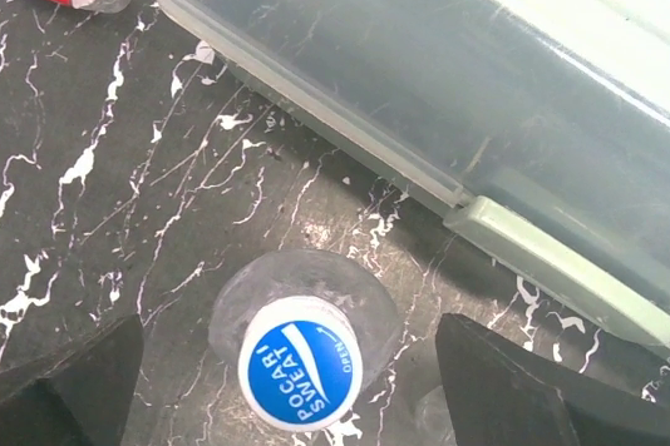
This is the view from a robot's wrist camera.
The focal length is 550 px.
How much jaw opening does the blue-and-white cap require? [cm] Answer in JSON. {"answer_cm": 2.9}
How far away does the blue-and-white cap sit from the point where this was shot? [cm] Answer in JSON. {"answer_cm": 12.5}
